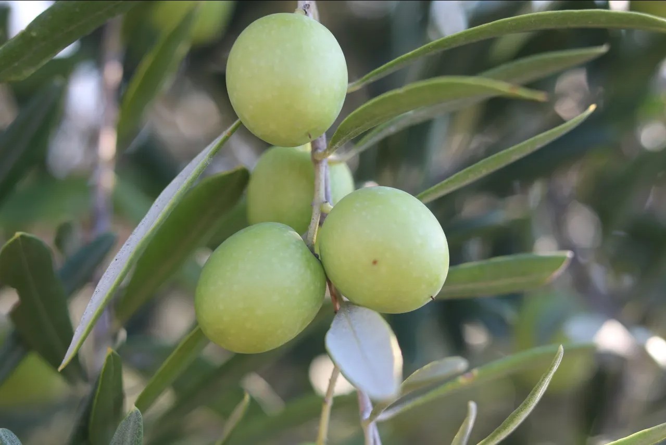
depth order the ripening olive near <286, 79> vs the narrow green leaf near <498, 73> - farther	The narrow green leaf.
point <6, 178> camera depth	19 centimeters.
point <408, 97> camera range	14 centimeters.
more distant of point <286, 57> / point <104, 132>	Point <104, 132>.
measured distance the narrow green leaf near <498, 73> to the ripening olive near <286, 79>	6 centimeters.
